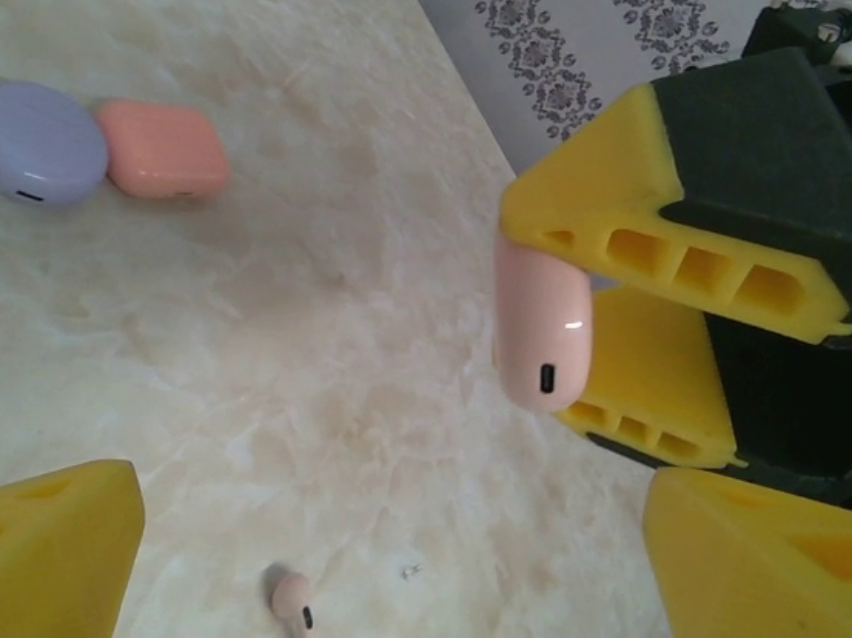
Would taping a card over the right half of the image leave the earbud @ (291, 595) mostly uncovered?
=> Yes.
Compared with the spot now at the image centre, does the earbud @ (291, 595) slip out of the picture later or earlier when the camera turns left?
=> Later.
